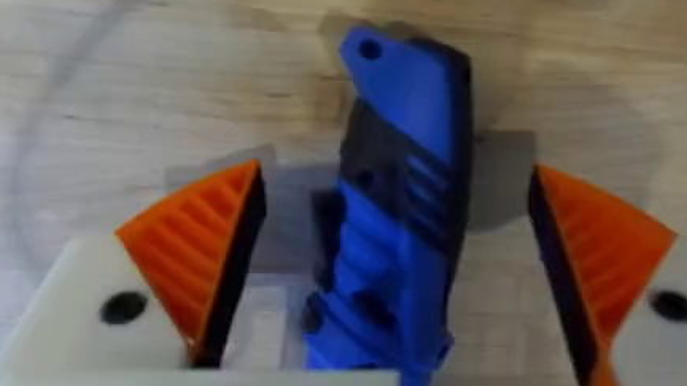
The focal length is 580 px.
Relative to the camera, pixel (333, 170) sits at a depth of 22.0 cm.
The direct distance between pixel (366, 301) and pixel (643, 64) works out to 14.1 cm.
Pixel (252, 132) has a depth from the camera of 21.4 cm.
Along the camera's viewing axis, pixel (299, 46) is 20.6 cm out.
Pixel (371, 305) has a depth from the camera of 19.5 cm.
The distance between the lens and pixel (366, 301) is 19.5 cm.
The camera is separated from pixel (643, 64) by 21.8 cm.
